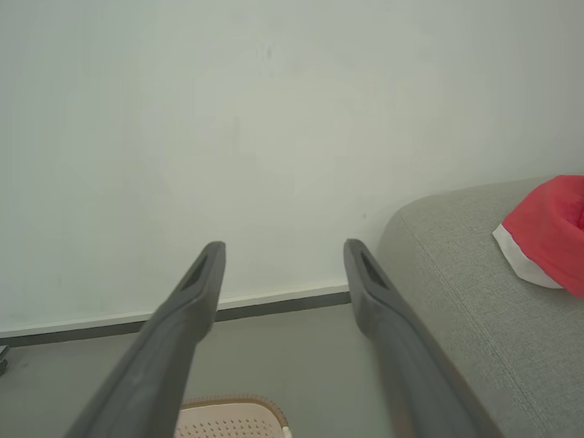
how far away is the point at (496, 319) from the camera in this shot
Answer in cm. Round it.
29 cm.
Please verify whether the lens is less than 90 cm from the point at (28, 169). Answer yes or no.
Yes.
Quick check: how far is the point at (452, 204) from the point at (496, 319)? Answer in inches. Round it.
9 in.
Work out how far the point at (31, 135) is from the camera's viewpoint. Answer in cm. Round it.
60 cm.
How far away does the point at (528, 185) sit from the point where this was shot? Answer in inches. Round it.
19 in.
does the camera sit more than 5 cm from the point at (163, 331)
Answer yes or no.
Yes.
